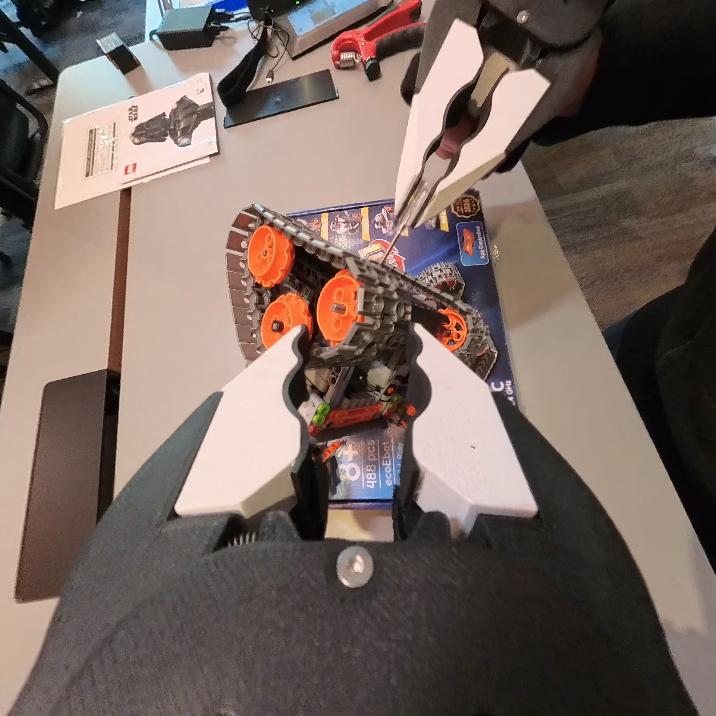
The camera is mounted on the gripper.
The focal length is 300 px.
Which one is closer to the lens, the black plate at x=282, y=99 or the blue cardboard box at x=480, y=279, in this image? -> The blue cardboard box.
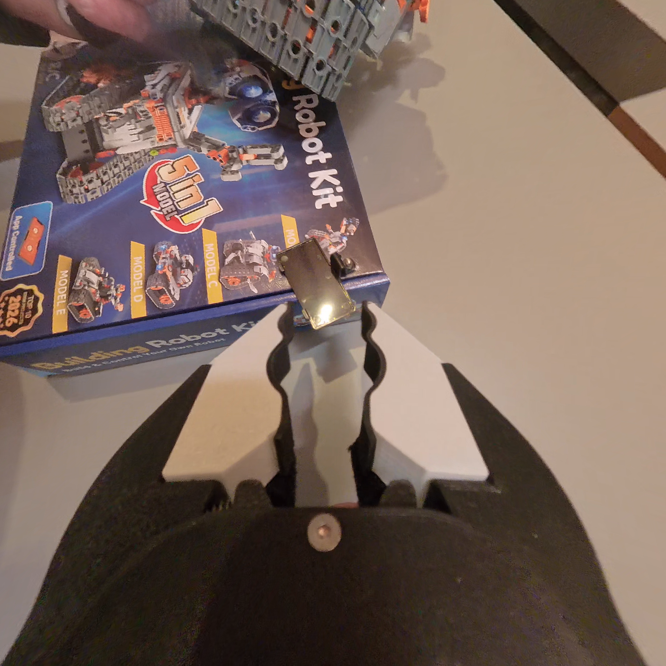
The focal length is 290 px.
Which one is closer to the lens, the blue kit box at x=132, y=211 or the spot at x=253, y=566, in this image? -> The spot at x=253, y=566.
